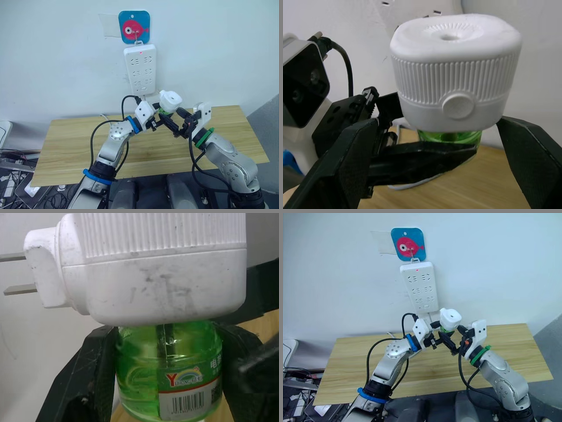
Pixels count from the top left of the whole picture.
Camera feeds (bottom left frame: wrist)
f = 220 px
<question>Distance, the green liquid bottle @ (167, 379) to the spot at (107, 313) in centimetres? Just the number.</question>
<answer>2.9</answer>
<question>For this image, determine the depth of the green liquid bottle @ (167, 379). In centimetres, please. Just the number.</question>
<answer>7.0</answer>
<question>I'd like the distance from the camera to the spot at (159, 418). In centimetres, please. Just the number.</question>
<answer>7.4</answer>
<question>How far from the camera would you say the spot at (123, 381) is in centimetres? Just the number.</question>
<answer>8.0</answer>
